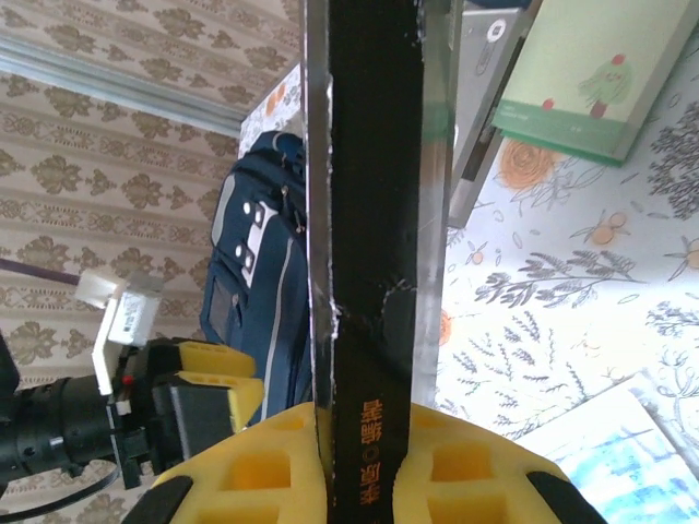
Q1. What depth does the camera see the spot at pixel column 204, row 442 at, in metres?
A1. about 0.28 m

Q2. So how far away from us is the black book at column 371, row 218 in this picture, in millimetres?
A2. about 58 mm

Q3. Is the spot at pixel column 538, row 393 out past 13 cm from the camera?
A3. yes

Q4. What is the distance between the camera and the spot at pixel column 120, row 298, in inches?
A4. about 11 in

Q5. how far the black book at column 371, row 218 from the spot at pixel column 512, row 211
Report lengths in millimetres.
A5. about 260 mm

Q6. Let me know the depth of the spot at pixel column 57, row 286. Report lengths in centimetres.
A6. about 70 cm

